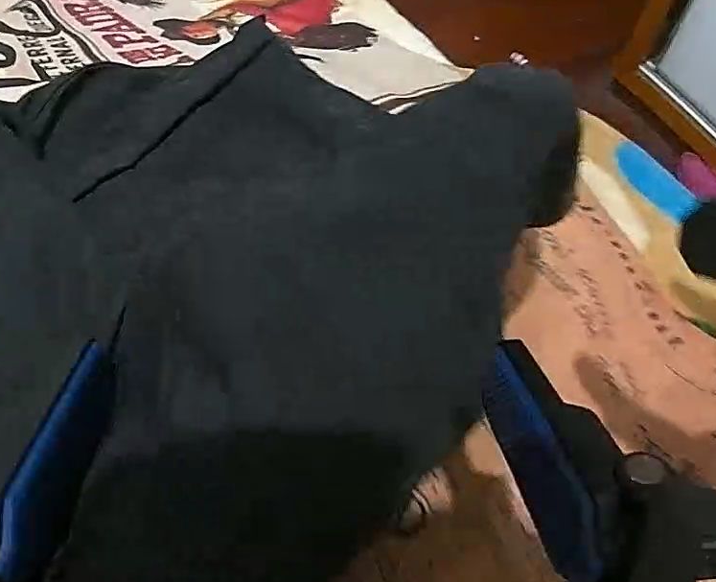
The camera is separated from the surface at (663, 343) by 22.4 centimeters.
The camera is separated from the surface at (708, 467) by 17.7 centimeters.
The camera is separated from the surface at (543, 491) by 8.7 centimeters.
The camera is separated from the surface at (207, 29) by 37.8 centimeters.
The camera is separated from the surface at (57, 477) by 8.0 centimeters.
